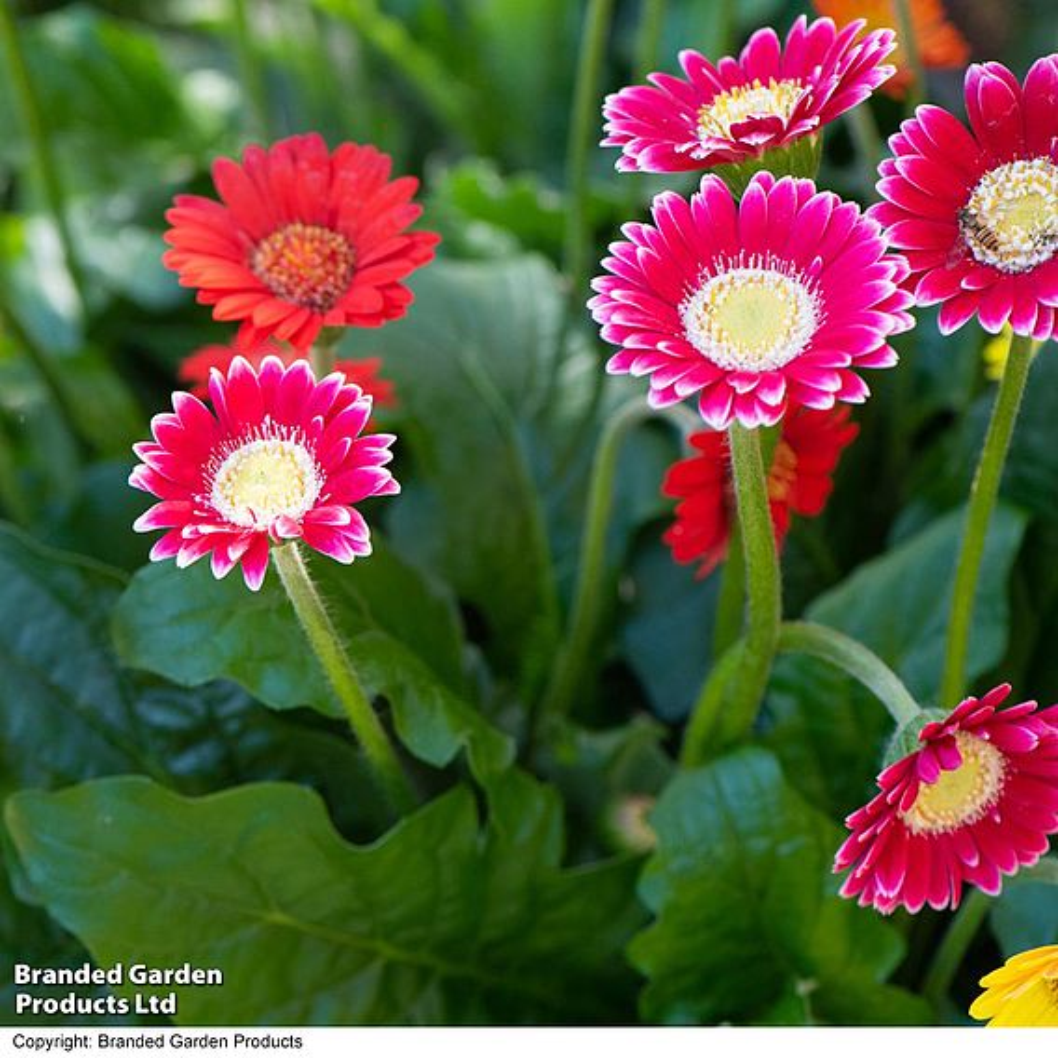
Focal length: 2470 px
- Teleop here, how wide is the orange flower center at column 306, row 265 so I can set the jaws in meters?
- About 0.025 metres across.
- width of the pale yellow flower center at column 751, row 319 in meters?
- About 0.030 metres across.
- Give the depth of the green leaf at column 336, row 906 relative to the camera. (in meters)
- It's roughly 0.653 metres from the lens.
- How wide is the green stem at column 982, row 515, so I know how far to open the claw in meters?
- It's about 0.006 metres across.
